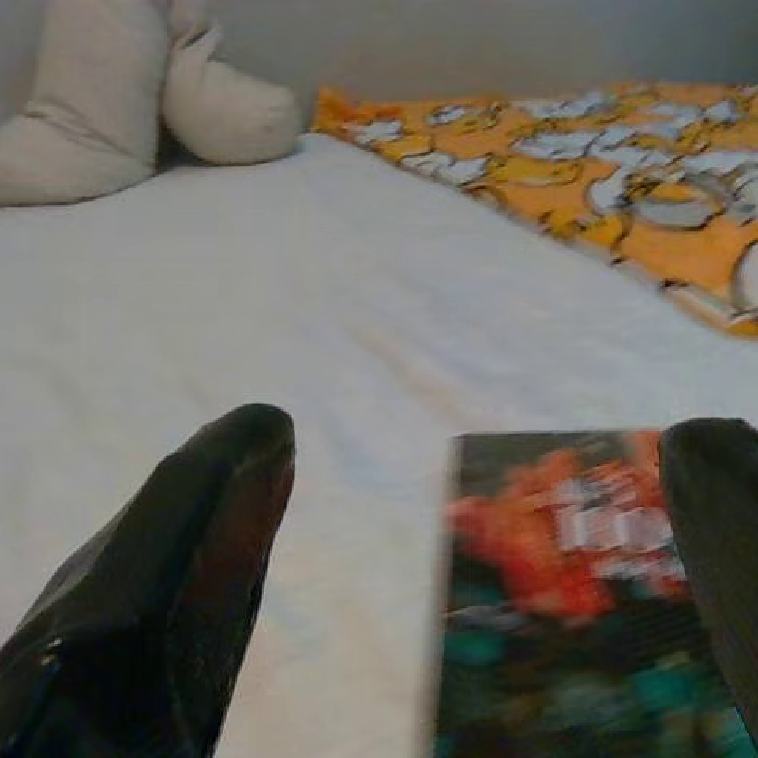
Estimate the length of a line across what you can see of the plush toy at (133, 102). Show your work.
Actual size ≈ 35.4 cm
Endpoints: (29, 102), (294, 102)
Size in pixels = 294 - 29 = 265 px
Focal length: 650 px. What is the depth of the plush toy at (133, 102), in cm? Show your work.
Depth = focal length × actual size / size in pixels = 650 × 35.4 / 265 = 86.8 cm
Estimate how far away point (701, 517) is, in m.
0.090
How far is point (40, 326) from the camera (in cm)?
53.2
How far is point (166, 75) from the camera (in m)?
0.917
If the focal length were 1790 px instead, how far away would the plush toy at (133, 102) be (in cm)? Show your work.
Depth = focal length × actual size / size in pixels = 1790 × 35.4 / 265 = 239.1 cm
